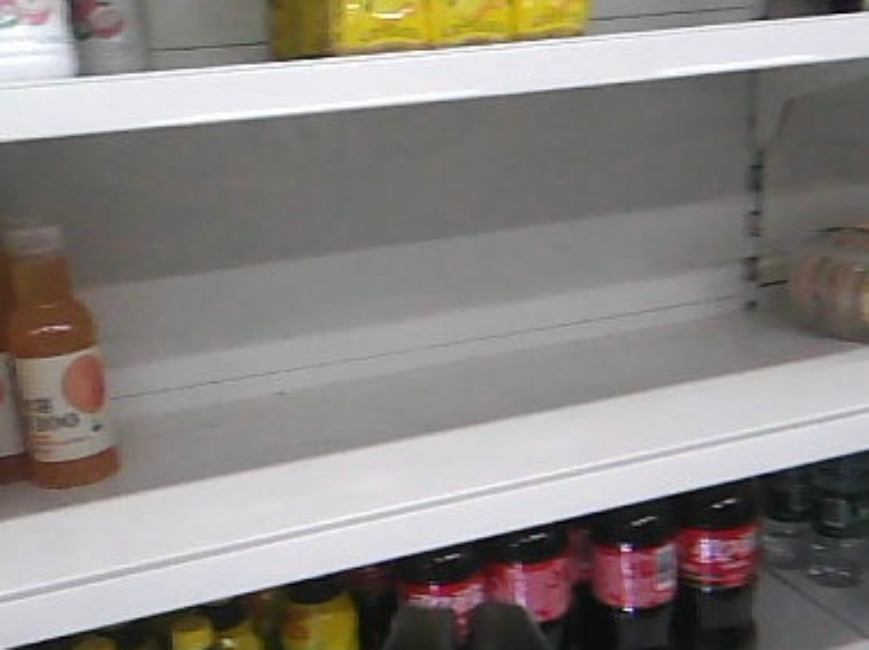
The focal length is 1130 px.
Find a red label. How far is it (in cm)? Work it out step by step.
Pixel: (631, 577)
Opposite edges: (594, 576), (674, 576)
Apparent size = 674 − 594 = 80 px
Real size ≈ 7.0 cm
Depth = focal length × real size ÷ apparent size = 1130 × 7.0 ÷ 80 = 98.9 cm
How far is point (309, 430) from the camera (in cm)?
97.5
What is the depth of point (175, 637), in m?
0.810
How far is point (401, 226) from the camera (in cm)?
108.1
